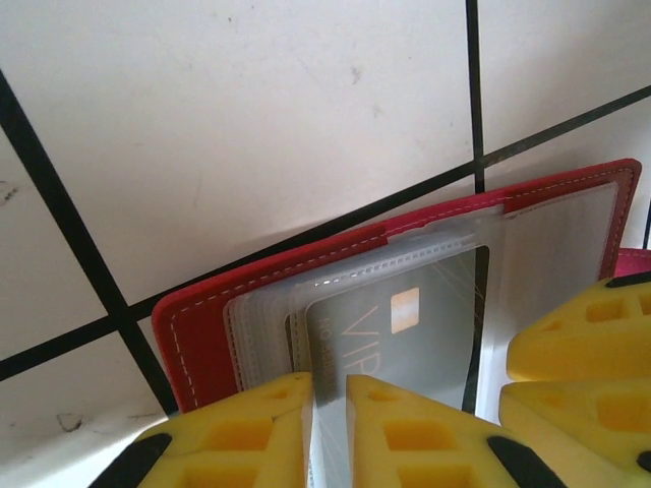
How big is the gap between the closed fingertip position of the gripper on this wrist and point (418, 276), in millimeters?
35

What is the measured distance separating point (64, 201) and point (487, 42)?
10.4 centimetres

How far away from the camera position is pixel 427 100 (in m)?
0.100

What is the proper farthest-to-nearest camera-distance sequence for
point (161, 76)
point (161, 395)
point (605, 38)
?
1. point (605, 38)
2. point (161, 395)
3. point (161, 76)

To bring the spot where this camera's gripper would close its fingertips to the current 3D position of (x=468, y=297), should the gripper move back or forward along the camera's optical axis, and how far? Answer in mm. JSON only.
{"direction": "forward", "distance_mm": 20}

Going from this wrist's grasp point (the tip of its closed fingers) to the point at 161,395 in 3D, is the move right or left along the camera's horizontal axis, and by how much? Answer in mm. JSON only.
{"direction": "left", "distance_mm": 39}

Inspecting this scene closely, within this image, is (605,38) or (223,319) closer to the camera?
(223,319)

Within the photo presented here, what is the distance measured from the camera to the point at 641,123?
0.147 m

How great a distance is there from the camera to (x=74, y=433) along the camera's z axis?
0.085m

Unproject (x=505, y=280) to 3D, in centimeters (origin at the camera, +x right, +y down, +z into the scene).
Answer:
(5.6, 1.0, 12.4)

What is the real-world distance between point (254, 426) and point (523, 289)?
0.325 ft

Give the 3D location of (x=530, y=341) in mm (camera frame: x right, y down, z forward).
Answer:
(61, 28, 118)

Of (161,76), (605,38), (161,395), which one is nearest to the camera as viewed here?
(161,76)

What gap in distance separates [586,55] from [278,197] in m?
0.107

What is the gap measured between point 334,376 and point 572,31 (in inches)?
4.66

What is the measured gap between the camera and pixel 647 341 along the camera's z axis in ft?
0.331

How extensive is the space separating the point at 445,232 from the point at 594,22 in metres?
0.080

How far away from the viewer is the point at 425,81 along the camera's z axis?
98 mm

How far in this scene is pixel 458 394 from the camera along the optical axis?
0.124m

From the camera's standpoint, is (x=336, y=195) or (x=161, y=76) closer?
(x=161, y=76)

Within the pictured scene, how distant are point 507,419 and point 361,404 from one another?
0.186ft

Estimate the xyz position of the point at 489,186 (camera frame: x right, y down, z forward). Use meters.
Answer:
(0.050, -0.018, 0.120)

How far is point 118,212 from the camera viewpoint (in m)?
0.075

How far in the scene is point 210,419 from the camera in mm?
69

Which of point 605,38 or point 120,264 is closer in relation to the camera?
point 120,264

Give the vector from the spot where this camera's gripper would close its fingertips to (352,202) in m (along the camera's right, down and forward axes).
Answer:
(0.006, -0.045, 0.005)

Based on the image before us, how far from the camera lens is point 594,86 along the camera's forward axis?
5.05 inches
